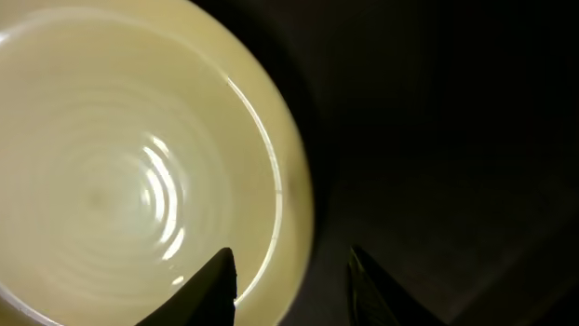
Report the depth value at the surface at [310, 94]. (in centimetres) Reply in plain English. The distance from the camera to the surface at [310, 94] is 13.0 cm.
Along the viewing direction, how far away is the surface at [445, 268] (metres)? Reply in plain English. Along the camera's viewing axis, the surface at [445, 268] is 0.147 m out.
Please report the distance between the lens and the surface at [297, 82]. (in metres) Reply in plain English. The distance from the camera to the surface at [297, 82] is 0.129 m.
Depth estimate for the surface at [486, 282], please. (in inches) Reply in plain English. The camera is separated from the surface at [486, 282] by 5.9 in.
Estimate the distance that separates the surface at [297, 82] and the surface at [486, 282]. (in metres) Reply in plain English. Between the surface at [297, 82] and the surface at [486, 282], the distance is 0.133 m.
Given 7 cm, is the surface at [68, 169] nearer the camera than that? no
